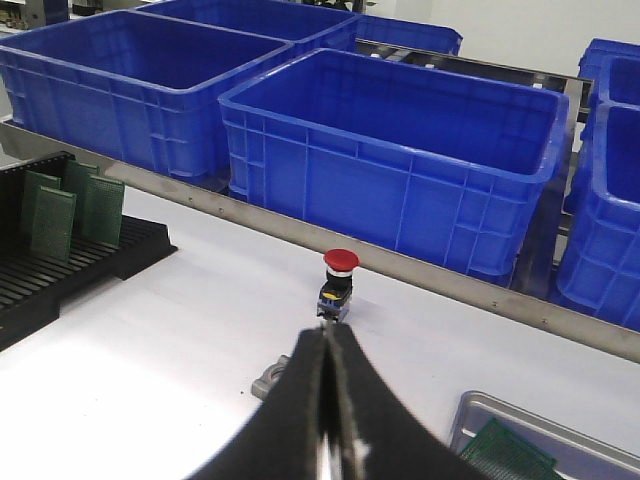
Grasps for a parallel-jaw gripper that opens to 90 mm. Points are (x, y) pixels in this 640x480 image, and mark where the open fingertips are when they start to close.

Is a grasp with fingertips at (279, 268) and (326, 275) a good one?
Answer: No

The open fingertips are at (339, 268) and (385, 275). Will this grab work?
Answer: No

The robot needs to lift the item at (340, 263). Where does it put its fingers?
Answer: [[312, 276], [364, 285]]

